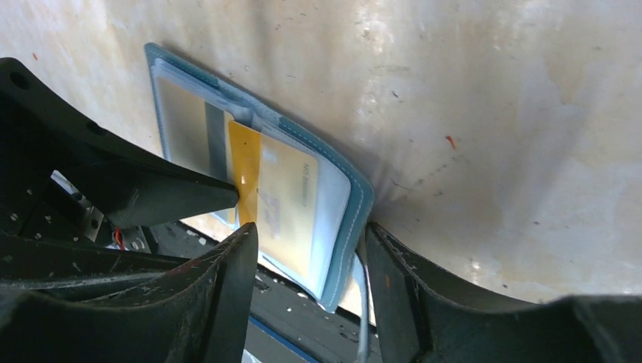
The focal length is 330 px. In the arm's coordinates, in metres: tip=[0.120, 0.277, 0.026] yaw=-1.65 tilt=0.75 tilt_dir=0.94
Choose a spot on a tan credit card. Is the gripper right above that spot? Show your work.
Tan credit card: pixel (275, 170)
Going straight down, the gripper lands at: (325, 218)
Gap right in the image ≈ -0.028 m
Gap up in the image ≈ 0.017 m
Image right, in the arm's axes = (cos(yaw), sin(yaw)) = (cos(-1.65), sin(-1.65)) = (-0.079, -0.997)
Image up, in the arm's axes = (-sin(yaw), cos(yaw)) = (0.997, -0.079)
Move = gap right * image right + gap up * image up = -0.028 * (-0.079, -0.997) + 0.017 * (0.997, -0.079) = (0.019, 0.027) m
New position = tip + move = (0.120, 0.277) + (0.019, 0.027) = (0.139, 0.304) m
Length of the move = sqrt(0.019^2 + 0.027^2) = 0.033 m
Lined up (within 0.02 m)? 0.033 >= 0.02, so no
